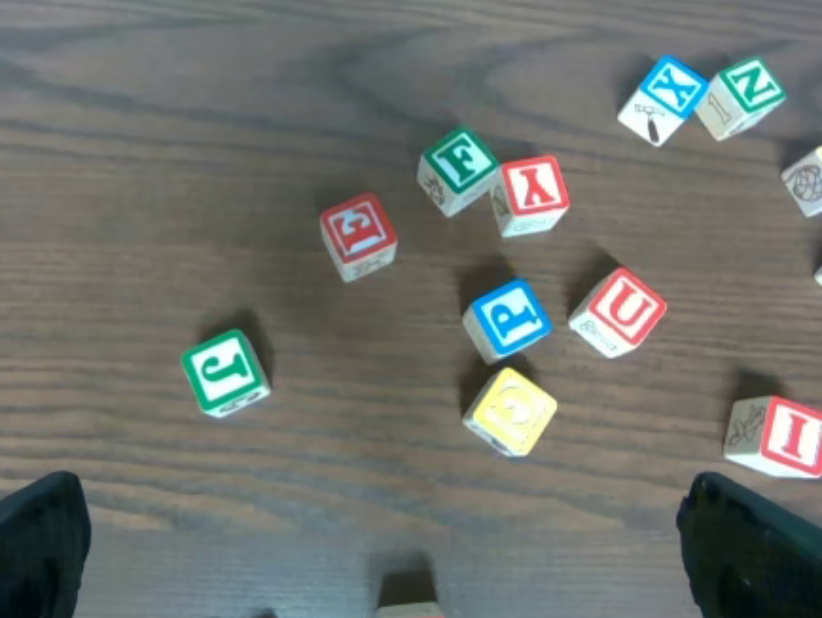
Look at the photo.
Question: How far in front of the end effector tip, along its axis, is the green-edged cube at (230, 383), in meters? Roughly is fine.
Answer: 0.16 m

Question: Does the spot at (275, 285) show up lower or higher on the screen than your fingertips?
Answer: Higher

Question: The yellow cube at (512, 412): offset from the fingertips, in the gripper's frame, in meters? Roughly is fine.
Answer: Right: 0.06 m; down: 0.10 m; forward: 0.16 m

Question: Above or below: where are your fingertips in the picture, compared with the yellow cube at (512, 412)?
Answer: Below

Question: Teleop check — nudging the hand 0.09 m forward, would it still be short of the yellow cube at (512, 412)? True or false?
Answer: True

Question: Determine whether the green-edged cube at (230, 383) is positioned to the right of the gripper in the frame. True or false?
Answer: False

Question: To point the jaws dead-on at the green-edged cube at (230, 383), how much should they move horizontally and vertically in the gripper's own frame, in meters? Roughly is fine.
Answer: Left: 0.07 m; down: 0.09 m

